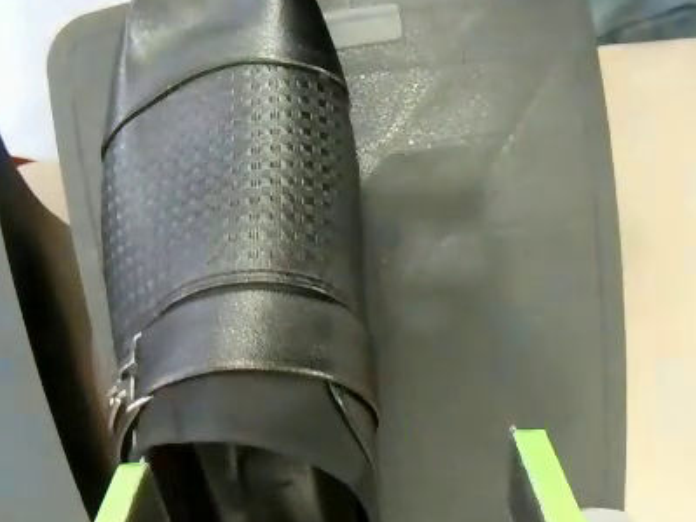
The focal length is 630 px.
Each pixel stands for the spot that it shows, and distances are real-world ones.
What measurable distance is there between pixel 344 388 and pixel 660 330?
0.23 meters

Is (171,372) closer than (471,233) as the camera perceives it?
Yes

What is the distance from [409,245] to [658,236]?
6.77 inches

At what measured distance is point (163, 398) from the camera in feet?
0.49

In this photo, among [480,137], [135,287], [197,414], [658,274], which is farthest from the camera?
[658,274]

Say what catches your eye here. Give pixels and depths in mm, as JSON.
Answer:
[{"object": "black stand", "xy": [496, 238], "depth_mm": 233}]

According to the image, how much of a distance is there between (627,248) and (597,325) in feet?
0.34

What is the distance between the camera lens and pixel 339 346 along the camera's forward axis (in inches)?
6.24

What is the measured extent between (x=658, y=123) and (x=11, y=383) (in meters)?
0.36

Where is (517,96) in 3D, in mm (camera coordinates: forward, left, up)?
(225, -63, 61)

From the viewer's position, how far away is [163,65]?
0.19m

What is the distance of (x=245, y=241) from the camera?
0.17 m

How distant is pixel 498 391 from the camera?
240 mm

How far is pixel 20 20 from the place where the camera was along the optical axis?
1153mm

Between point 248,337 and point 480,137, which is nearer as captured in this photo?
point 248,337

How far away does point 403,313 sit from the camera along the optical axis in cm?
23.7

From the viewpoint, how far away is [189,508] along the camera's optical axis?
0.537 feet

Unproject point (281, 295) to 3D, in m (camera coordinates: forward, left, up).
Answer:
(0.160, 0.017, -0.009)
